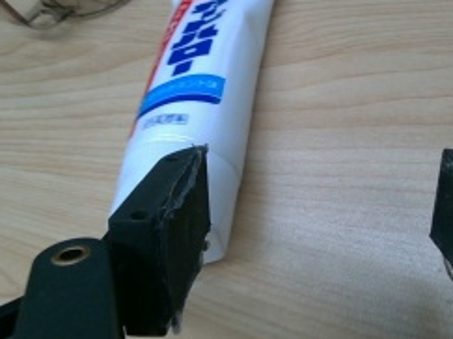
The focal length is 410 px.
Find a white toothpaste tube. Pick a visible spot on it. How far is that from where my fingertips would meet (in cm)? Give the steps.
Where the fingertips would meet: pixel (320, 185), depth ~ 11.2 cm
White toothpaste tube: pixel (196, 105), depth ~ 13.3 cm
Ahead = object depth - fingertip depth = 13.3 - 11.2 = 2.1 cm
Right of the fingertips ~ -3.9 cm
Down from the fingertips ~ -2.5 cm
Straight-line distance = sqrt(ahead**2 + right**2 + down**2) = sqrt(2.1**2 + (-3.9)**2 + (-2.5)**2) = 5.1 cm
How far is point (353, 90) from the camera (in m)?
0.174
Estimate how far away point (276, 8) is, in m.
0.216
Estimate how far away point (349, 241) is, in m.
0.137
